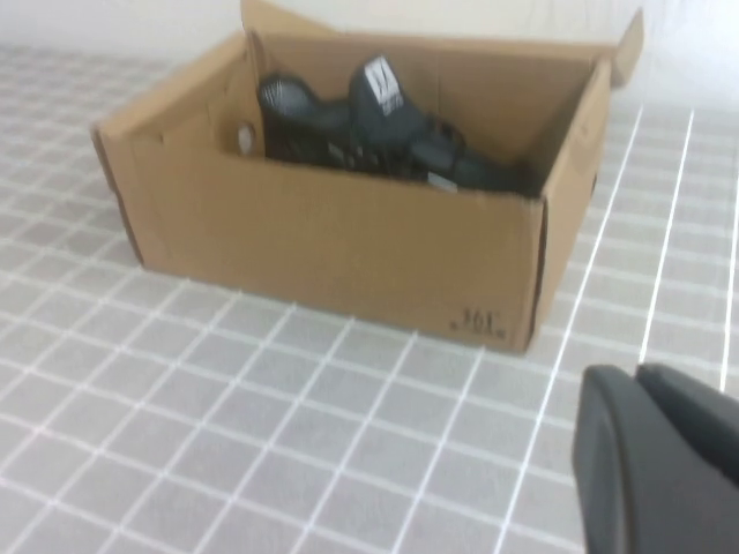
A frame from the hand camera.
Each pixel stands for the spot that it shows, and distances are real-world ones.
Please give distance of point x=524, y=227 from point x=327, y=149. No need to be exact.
Estimated: 24 cm.
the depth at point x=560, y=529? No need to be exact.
Depth: 36 cm.
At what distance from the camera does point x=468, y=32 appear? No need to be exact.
I'd say 76 cm.
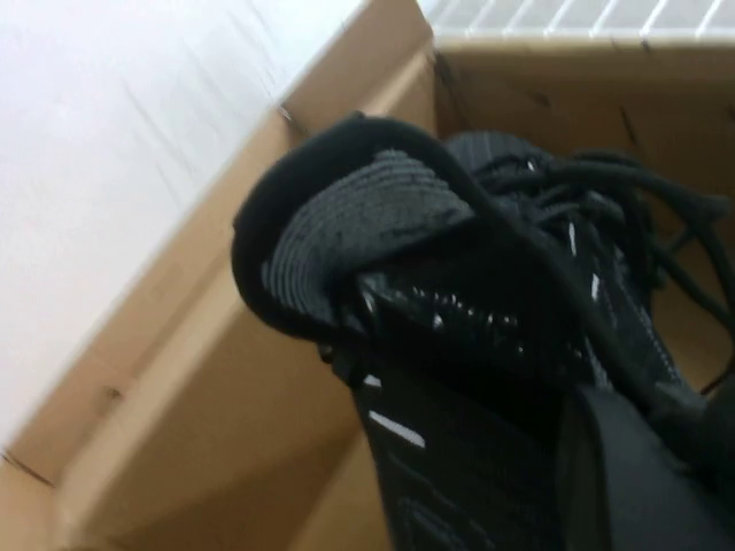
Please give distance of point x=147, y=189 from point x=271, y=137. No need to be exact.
Estimated: 11 cm.
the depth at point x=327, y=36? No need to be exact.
Depth: 58 cm.
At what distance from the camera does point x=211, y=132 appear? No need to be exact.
I'd say 53 cm.
